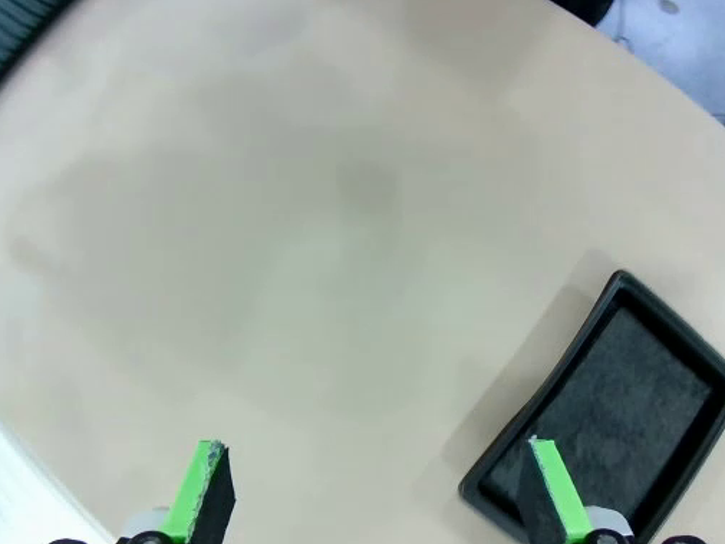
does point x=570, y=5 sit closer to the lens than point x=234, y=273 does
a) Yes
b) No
b)
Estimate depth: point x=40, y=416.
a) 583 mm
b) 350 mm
b)
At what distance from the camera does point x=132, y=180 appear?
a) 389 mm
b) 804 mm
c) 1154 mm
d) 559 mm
a)
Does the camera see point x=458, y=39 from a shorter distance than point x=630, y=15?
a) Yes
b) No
a)
